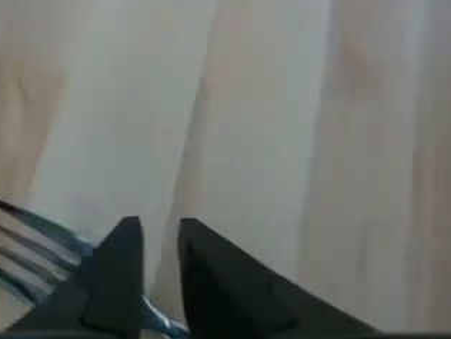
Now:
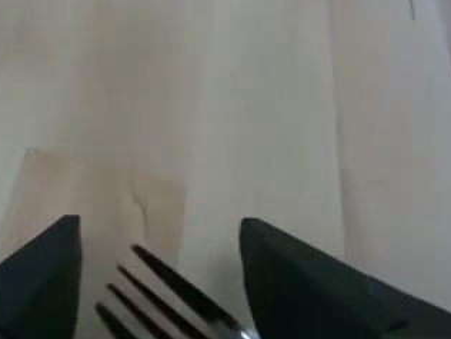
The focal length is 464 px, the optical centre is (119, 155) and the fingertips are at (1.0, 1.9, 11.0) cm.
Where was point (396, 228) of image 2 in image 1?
[228, 146]
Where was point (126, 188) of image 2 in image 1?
[13, 75]
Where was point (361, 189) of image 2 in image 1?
[213, 99]
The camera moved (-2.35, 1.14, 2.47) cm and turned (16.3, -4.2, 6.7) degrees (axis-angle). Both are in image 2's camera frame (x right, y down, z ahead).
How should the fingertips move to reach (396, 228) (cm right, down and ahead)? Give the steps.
Match in image 1: (228, 146)
Lens distortion: small
Corrected for the turn = (228, 146) rotated by (-16.3, 4.2, -6.7) degrees = (275, 266)
Parallax in x = 275 - 396 = -121 px
Pixels from centre = 275 - 119 = 156 px
Depth = (focal length * move right - pixels from centre * move ahead) / parallax = (464 * (-2.35) - 156 * 2.47) / (-121) = (-1090.4 - 385.32) / (-121) = -1475.72 / (-121) = 12.2 cm
Right of the camera = (x - centre x) * depth / focal length = (396 - 119) * 12.2 / 464 = 7.3 cm
Down from the camera = (y - centre y) * depth / focal length = (228 - 155) * 12.2 / 464 = 1.9 cm
Offset = (right, down, depth) - fingertips = (7.3, 1.9, 12.2) - (1.0, 1.9, 11.0) = (6.3, 0.0, 1.2) cm
Between the fingers? no
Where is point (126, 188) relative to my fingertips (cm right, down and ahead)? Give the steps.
Match in image 1: (13, 75)
Lens distortion: small
Corrected for the turn = (13, 75) rotated by (-16.3, 4.2, -6.7) degrees = (48, 219)
Parallax in x = 48 - 126 = -78 px
Pixels from centre = 48 - 119 = -71 px
Depth = (focal length * move right - pixels from centre * move ahead) / parallax = (464 * (-2.35) - (-71) * 2.47) / (-78) = (-1090.4 - (-175.37)) / (-78) = -915.03 / (-78) = 11.7 cm
Right of the camera = (x - centre x) * depth / focal length = (126 - 119) * 11.7 / 464 = 0.2 cm
Down from the camera = (y - centre y) * depth / focal length = (188 - 155) * 11.7 / 464 = 0.8 cm
Offset = (right, down, depth) - fingertips = (0.2, 0.8, 11.7) - (1.0, 1.9, 11.0) = (-0.8, -1.1, 0.7) cm
Between the fingers? maybe
